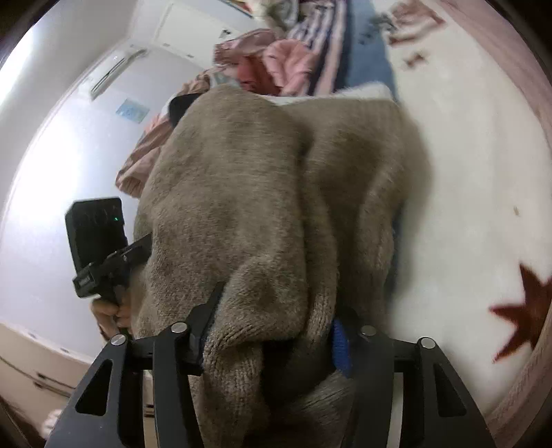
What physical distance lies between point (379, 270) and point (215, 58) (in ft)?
3.504

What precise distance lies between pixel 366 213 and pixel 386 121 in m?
0.071

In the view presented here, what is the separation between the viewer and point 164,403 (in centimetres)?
3.9

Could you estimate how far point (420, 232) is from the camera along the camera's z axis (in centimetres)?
10.0

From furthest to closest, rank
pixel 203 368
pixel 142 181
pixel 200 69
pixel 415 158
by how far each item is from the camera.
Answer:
pixel 200 69 > pixel 142 181 > pixel 415 158 > pixel 203 368

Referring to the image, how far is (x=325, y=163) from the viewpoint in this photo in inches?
4.09

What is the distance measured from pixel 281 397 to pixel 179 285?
86 millimetres

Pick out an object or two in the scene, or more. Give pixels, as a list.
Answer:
- white star-patterned blanket (465, 172)

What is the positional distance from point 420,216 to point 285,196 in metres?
0.081

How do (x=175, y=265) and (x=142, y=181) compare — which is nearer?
(x=175, y=265)

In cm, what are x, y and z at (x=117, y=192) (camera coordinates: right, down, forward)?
(-176.5, -49.1, 194.6)

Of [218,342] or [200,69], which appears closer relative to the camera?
[218,342]

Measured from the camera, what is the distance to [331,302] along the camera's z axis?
0.086 metres

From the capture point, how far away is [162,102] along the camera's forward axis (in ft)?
7.384

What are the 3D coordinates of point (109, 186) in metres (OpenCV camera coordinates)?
(-1.860, -0.563, 1.884)

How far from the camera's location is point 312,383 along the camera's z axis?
0.267 ft

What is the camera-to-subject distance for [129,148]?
2.024m

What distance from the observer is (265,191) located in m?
0.101
